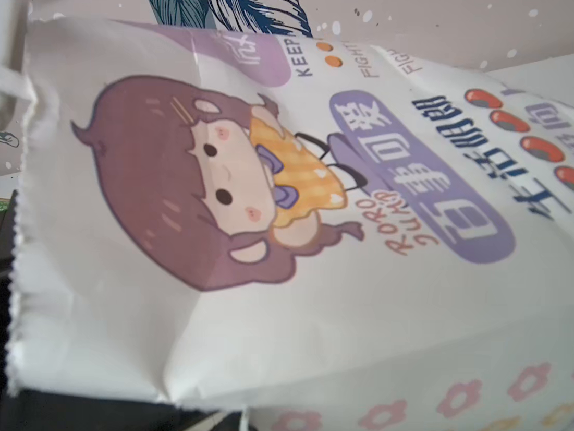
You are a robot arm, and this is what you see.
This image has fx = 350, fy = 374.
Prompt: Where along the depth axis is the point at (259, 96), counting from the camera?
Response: around 16.0 centimeters

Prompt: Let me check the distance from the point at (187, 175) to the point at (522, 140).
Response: around 15.3 centimeters

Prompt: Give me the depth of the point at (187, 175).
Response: around 10.6 centimeters

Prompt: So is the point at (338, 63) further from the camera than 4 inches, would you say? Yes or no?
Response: yes

